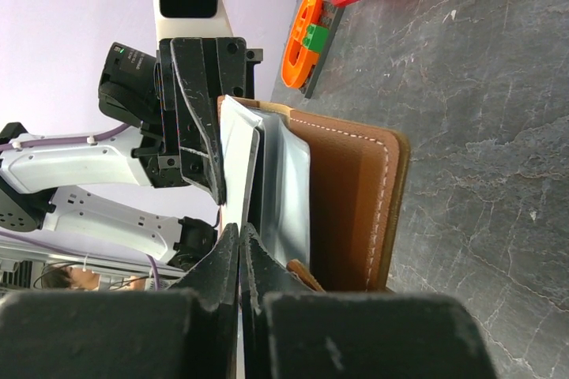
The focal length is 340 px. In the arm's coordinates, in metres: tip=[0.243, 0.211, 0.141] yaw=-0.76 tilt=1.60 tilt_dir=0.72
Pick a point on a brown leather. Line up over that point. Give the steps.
Brown leather: pixel (359, 153)
Where the gripper would land: (486, 277)
Error right in the image: about 0.063 m, ignoring height (the point only appears left of the landing spot because of the viewpoint)
Error up in the image: about -0.016 m, ignoring height (the point only appears above the landing spot because of the viewpoint)
Image right, in the arm's axes = (cos(yaw), sin(yaw)) = (cos(-0.76), sin(-0.76)) = (0.725, -0.689)
Image up, in the arm's axes = (-sin(yaw), cos(yaw)) = (0.689, 0.725)
Move = error right * image right + error up * image up = 0.063 * (0.725, -0.689) + (-0.016) * (0.689, 0.725) = (0.035, -0.055) m
Target = tip + move = (0.243, 0.211) + (0.035, -0.055) = (0.278, 0.156) m
Length of the move = sqrt(0.035^2 + (-0.055)^2) = 0.065 m
Lined up already (within 0.02 m)? 0.065 >= 0.02, so no
